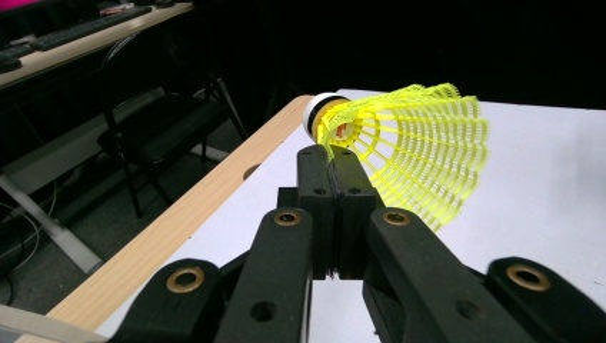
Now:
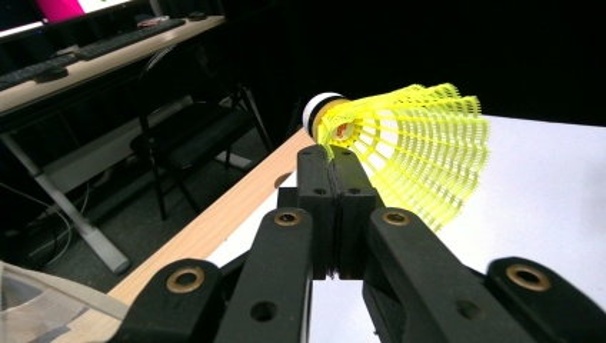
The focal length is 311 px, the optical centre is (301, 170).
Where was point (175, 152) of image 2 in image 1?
[145, 146]
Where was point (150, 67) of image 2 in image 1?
[112, 57]
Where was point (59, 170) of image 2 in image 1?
[21, 170]
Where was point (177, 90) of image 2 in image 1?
[144, 81]
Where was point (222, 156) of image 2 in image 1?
[198, 149]
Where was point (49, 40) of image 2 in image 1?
[3, 30]
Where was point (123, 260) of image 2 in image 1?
[97, 261]
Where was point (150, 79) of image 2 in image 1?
[113, 69]
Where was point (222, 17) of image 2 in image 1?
[189, 4]
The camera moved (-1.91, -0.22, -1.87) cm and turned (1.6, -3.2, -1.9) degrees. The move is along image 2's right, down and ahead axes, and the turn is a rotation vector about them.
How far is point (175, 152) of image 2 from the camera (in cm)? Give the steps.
Same point in image 1: (145, 146)
Lens distortion: small
Corrected for the turn = (145, 146) rotated by (-1.6, 3.2, 1.9) degrees = (167, 150)
Parallax in x = 167 − 175 = -8 px, too small to triangulate
Depth ≈ 110.8 cm
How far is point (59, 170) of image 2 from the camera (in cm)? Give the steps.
Same point in image 1: (21, 170)
Lens distortion: small
Corrected for the turn = (21, 170) rotated by (-1.6, 3.2, 1.9) degrees = (51, 170)
Parallax in x = 51 − 59 = -8 px, too small to triangulate
Depth ≈ 134.3 cm
